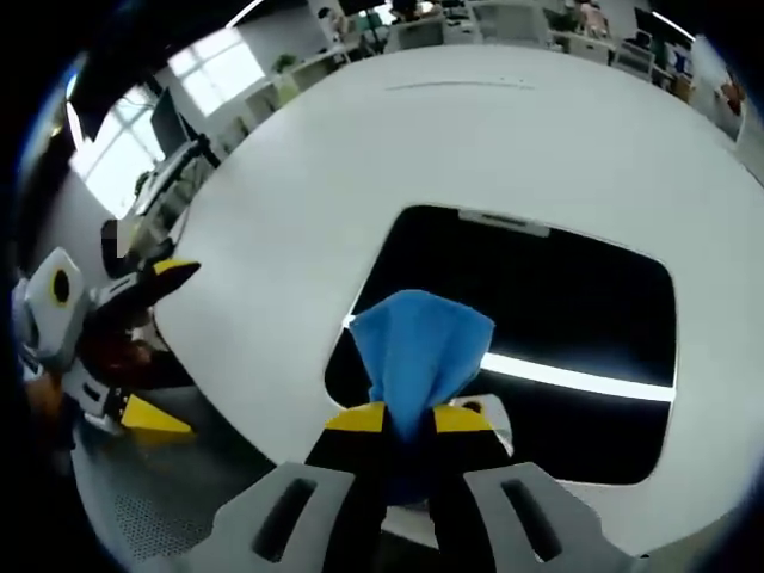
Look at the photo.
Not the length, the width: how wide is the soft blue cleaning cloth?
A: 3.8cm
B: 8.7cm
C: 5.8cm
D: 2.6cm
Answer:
C: 5.8cm
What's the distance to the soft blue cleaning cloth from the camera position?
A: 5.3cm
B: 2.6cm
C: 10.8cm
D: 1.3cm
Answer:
C: 10.8cm
